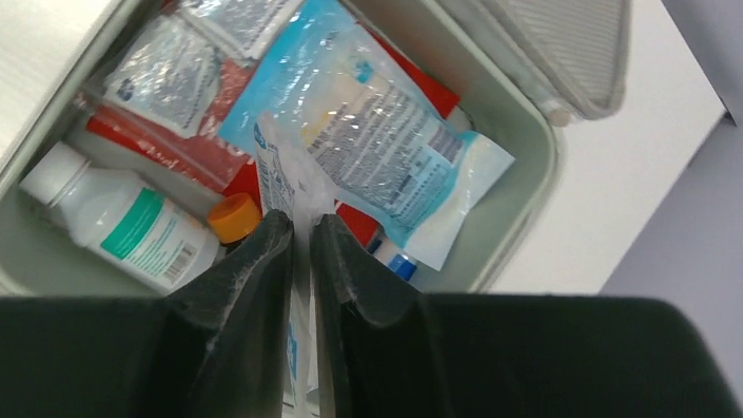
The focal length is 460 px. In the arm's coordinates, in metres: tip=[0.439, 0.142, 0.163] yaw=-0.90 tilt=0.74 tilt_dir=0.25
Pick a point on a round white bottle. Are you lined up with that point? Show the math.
Round white bottle: at (131, 223)
Spot straight below the gripper: (233, 154)
Gap right in the image ≈ -0.055 m
Gap up in the image ≈ -0.029 m
Image right, in the arm's axes = (cos(yaw), sin(yaw)) = (cos(-0.90), sin(-0.90)) = (0.622, -0.783)
Image up, in the arm's axes = (-sin(yaw), cos(yaw)) = (0.783, 0.622)
Move = gap right · image right + gap up · image up = -0.055 · (0.622, -0.783) + (-0.029) · (0.783, 0.622) = (-0.057, 0.025) m
Goal = tip + move = (0.439, 0.142) + (-0.057, 0.025) = (0.382, 0.167) m
Distance to move = √((-0.057)² + 0.025²) = 0.062 m
Lined up (within 0.02 m)? 0.062 ≥ 0.02, so no
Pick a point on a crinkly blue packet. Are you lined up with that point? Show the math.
Crinkly blue packet: at (373, 133)
Spot straight below the gripper: (233, 154)
Gap right in the image ≈ 0.080 m
Gap up in the image ≈ 0.011 m
Image right, in the arm's axes = (cos(yaw), sin(yaw)) = (cos(-0.90), sin(-0.90)) = (0.622, -0.783)
Image up, in the arm's axes = (-sin(yaw), cos(yaw)) = (0.783, 0.622)
Move = gap right · image right + gap up · image up = 0.080 · (0.622, -0.783) + 0.011 · (0.783, 0.622) = (0.058, -0.056) m
Goal = tip + move = (0.439, 0.142) + (0.058, -0.056) = (0.497, 0.086) m
Distance to move = √(0.058² + (-0.056)²) = 0.081 m
Lined up (within 0.02 m)? 0.081 ≥ 0.02, so no
